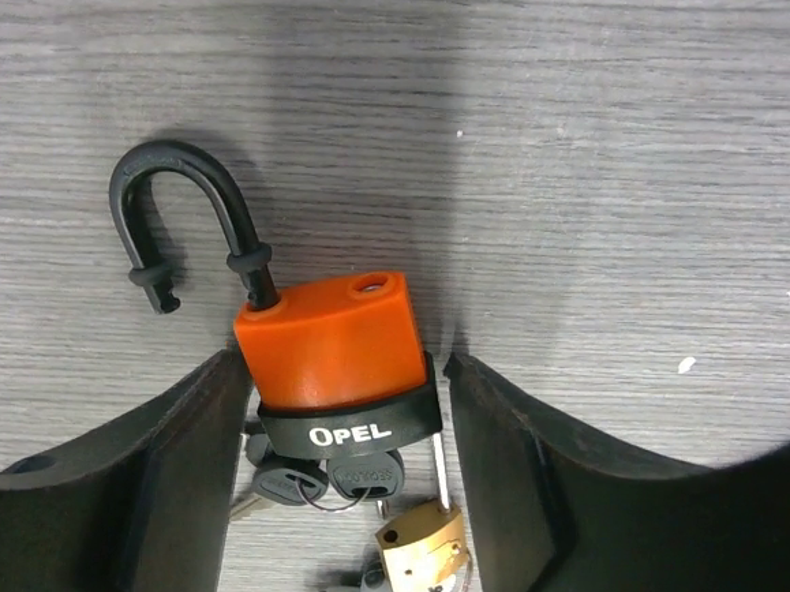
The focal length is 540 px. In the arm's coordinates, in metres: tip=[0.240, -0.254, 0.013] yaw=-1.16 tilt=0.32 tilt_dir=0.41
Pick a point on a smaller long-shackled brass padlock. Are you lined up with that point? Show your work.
Smaller long-shackled brass padlock: pixel (423, 546)
Where the gripper would land: (348, 365)
Error right in the picture ≈ 0.024 m
Error up in the picture ≈ -0.065 m
Picture right, in the arm's axes = (cos(yaw), sin(yaw)) = (cos(-1.16), sin(-1.16)) = (0.399, -0.917)
Picture up, in the arm's axes = (-sin(yaw), cos(yaw)) = (0.917, 0.399)
Move = error right × picture right + error up × picture up = 0.024 × (0.399, -0.917) + (-0.065) × (0.917, 0.399) = (-0.050, -0.048) m
New position = tip + move = (0.240, -0.254) + (-0.050, -0.048) = (0.190, -0.302) m
Distance to move = √((-0.050)² + (-0.048)²) = 0.069 m
Lined up (within 0.02 m)? 0.069 ≥ 0.02, so no
